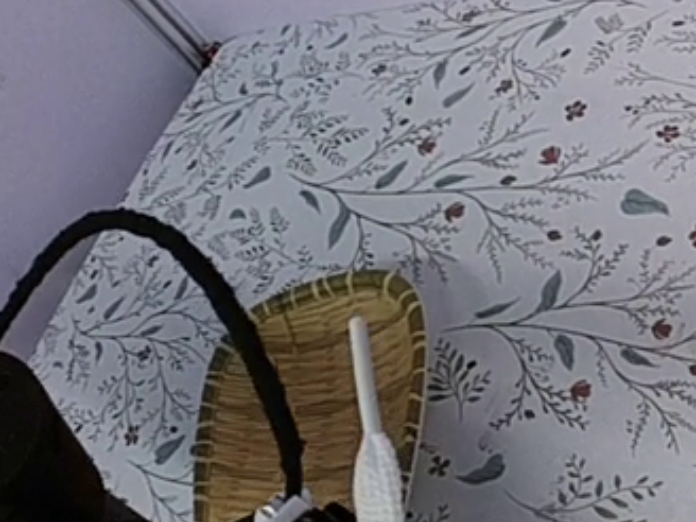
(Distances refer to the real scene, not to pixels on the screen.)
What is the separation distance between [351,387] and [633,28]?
1.050 feet

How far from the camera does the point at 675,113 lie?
416mm

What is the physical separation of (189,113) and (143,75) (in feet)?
0.399

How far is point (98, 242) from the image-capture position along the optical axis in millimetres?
752

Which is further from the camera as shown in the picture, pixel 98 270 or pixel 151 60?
pixel 151 60

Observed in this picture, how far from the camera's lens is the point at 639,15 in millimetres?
478

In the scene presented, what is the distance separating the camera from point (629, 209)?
401 mm

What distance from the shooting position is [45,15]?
750mm

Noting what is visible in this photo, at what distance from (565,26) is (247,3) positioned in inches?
15.57

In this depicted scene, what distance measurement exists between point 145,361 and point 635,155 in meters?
0.416

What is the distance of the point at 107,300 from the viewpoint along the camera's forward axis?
67.7 centimetres

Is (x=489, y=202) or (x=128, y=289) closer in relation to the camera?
(x=489, y=202)

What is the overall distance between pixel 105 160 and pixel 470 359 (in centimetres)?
58.5

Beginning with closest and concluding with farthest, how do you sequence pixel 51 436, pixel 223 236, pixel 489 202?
pixel 51 436, pixel 489 202, pixel 223 236

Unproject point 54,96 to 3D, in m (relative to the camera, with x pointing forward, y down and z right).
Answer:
(0.775, -0.185, -0.341)

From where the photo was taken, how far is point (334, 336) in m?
0.464

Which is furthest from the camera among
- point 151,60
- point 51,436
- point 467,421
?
point 151,60

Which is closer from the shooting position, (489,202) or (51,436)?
(51,436)

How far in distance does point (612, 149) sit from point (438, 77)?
0.186m

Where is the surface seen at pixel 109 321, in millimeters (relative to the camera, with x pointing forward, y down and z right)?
(658, 58, -225)

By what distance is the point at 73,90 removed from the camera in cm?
79.3

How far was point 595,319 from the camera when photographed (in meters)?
0.378

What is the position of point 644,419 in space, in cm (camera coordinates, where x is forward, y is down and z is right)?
(33.3, 8.0, 14.5)
